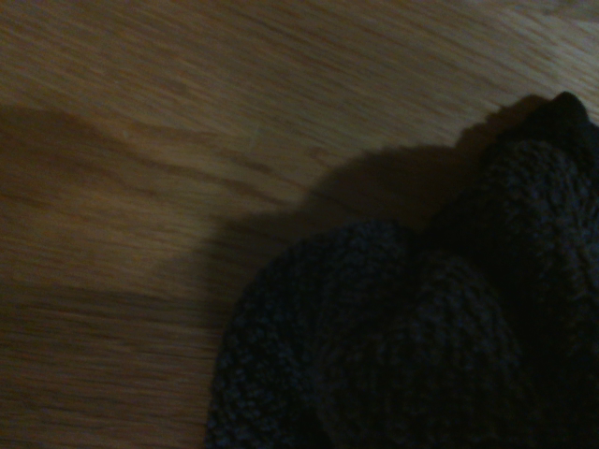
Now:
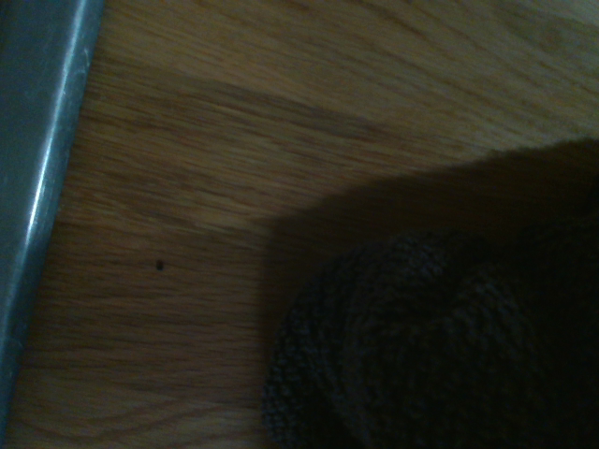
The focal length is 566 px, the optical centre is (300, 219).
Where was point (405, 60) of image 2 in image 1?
[268, 235]
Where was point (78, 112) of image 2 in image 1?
out of view
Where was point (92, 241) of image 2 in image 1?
out of view
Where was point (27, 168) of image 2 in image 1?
out of view
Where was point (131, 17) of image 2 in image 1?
out of view
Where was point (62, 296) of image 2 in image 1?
out of view
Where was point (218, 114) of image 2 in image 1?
[63, 320]
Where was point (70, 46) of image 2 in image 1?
out of view
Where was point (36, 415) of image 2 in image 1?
out of view
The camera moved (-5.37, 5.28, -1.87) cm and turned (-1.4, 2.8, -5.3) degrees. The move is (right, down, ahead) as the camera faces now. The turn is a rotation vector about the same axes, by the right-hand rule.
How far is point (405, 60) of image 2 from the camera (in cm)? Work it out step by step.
Same point in image 1: (268, 235)
Lens distortion: small
Corrected for the turn = (268, 235) rotated by (1.4, -2.8, 5.3) degrees = (239, 217)
Disparity in x = 239 - 405 = -166 px
Pixels from centre = 239 - 300 = -61 px
Depth = (focal length × move right - pixels from centre × move ahead) / disparity = (566 × (-5.37) - (-61) × (-1.87)) / (-166) = (-3039.42 - 114.07) / (-166) = -3153.49 / (-166) = 19.0 cm
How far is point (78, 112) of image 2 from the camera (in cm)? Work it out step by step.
Same point in image 1: out of view, so can't triangulate
Estimated depth ≈ 17.6 cm
